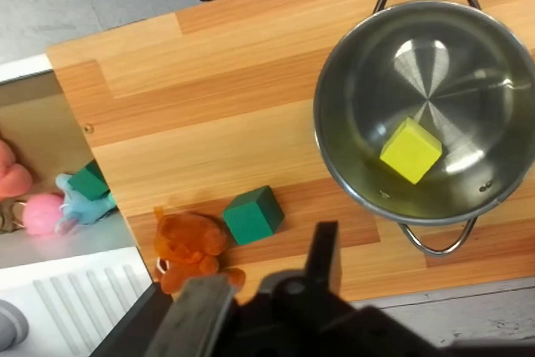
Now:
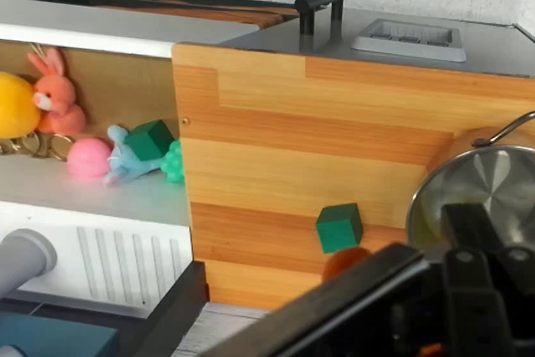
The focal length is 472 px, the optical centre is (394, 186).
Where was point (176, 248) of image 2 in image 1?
[132, 274]
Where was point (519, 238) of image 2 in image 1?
[474, 139]
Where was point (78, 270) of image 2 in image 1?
[51, 329]
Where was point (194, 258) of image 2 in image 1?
[152, 279]
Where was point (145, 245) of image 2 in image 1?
[101, 280]
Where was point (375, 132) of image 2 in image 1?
[277, 70]
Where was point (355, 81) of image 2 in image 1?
[233, 19]
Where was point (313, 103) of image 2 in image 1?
[202, 60]
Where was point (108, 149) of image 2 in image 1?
[60, 200]
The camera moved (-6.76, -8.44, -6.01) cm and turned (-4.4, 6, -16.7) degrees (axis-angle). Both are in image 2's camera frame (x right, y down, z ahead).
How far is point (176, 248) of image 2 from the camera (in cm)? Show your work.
Same point in image 1: (132, 274)
Lens distortion: small
Without the rotation = (132, 274) rotated by (4.4, -6, 16.7) degrees = (55, 151)
Disparity in x = 55 − 176 = -121 px
Pixels from centre = 55 − 394 = -339 px
Depth = (focal length × move right − pixels from centre × move ahead) ÷ disparity = (472 × (-6.76) − (-339) × (-6.01)) ÷ (-121) = (-3190.72 − 2037.39) ÷ (-121) = -5228.11 ÷ (-121) = 43.2 cm
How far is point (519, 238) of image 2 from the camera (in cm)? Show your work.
Same point in image 1: (474, 139)
Lens distortion: small
Without the rotation = (474, 139) rotated by (4.4, -6, 16.7) degrees = (440, 121)
Disparity in y = 121 − 238 = -117 px
Pixels from centre = 121 − 186 = -65 px
Depth = (focal length × move down − pixels from centre × move ahead) ÷ disparity = (472 × (-8.44) − (-65) × (-6.01)) ÷ (-117) = (-3983.68 − 390.65) ÷ (-117) = -4374.33 ÷ (-117) = 37.4 cm
